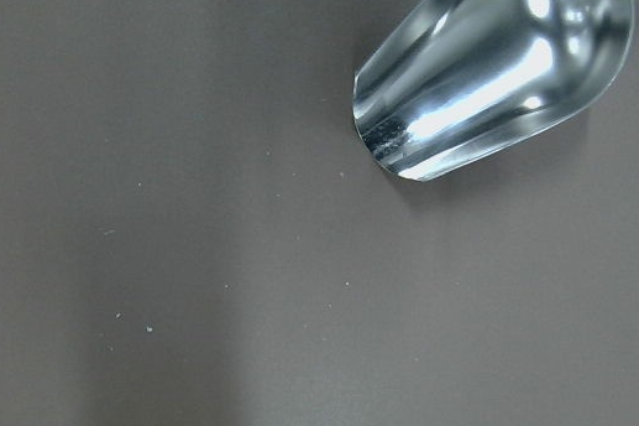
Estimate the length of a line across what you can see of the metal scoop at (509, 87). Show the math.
Actual size ≈ 12.9 cm
Opposite edges: (355, 87), (606, 87)
Size in the image = 606 - 355 = 251 px
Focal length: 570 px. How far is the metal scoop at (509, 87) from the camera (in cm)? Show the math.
Depth = focal length × actual size / size in the image = 570 × 12.9 / 251 = 29.3 cm
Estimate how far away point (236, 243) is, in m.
0.330
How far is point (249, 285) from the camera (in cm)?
33.3
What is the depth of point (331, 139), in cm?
32.6
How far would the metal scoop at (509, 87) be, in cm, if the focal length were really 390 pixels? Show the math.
Depth = focal length × actual size / size in the image = 390 × 12.9 / 251 = 20.0 cm
